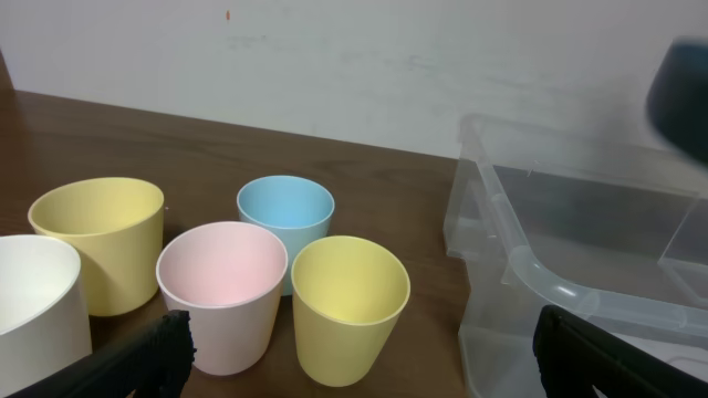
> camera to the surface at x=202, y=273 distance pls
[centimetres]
Approximately 25.0 cm
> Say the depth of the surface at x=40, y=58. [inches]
Approximately 21.9 in
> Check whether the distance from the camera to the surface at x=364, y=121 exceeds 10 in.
Yes
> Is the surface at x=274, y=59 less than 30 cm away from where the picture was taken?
No
